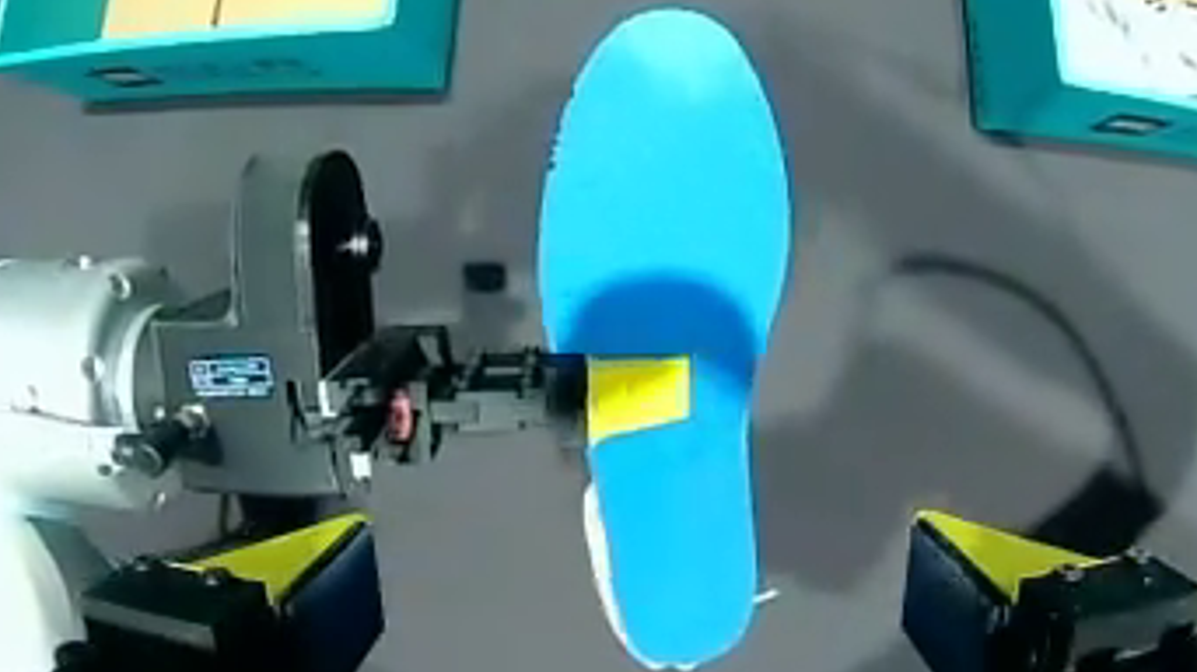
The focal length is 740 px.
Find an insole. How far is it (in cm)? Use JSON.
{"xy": [663, 253], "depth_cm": 25.4}
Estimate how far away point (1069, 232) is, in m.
0.534
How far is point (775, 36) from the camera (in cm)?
53.9
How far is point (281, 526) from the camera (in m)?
0.525
